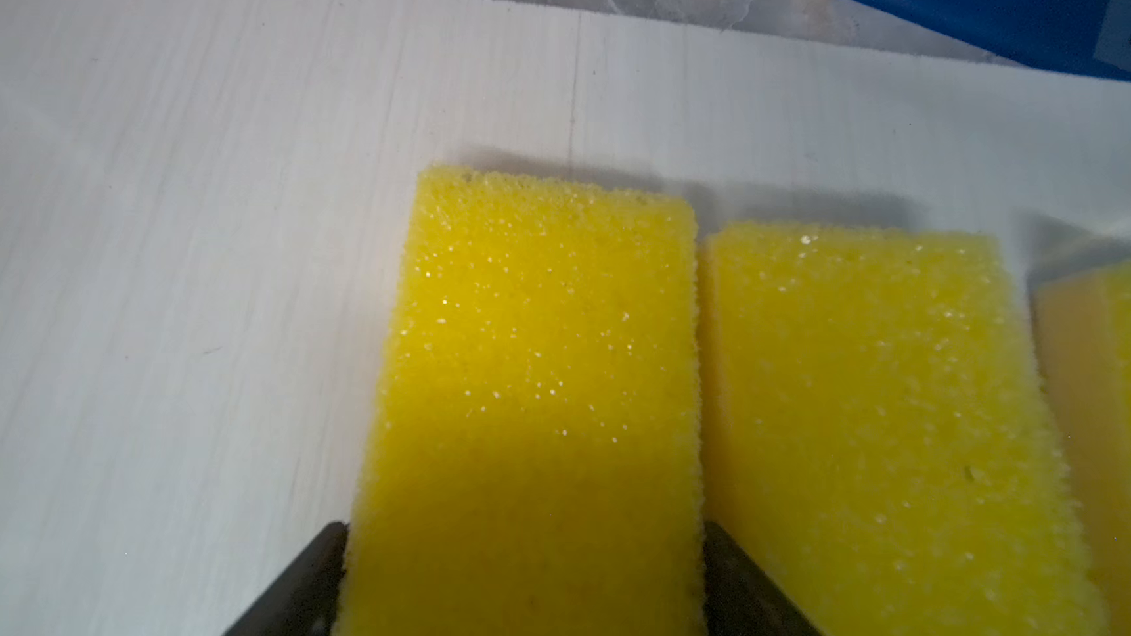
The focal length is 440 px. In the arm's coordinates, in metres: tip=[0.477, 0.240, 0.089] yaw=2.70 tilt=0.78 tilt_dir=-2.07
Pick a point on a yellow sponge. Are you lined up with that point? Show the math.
Yellow sponge: pixel (542, 355)
Going straight down, the gripper lands at: (524, 546)
Error right in the picture ≈ 0.003 m
Error up in the picture ≈ 0.034 m
Picture right, in the arm's axes = (cos(yaw), sin(yaw)) = (cos(2.70), sin(2.70)) = (-0.904, 0.427)
Picture up, in the arm's axes = (-sin(yaw), cos(yaw)) = (-0.427, -0.904)
Move = error right × picture right + error up × picture up = 0.003 × (-0.904, 0.427) + 0.034 × (-0.427, -0.904) = (-0.017, -0.029) m
Target = tip + move = (0.477, 0.240) + (-0.017, -0.029) = (0.460, 0.211) m
Distance to move = √((-0.017)² + (-0.029)²) = 0.034 m
Lined up (within 0.02 m)? 0.034 ≥ 0.02, so no
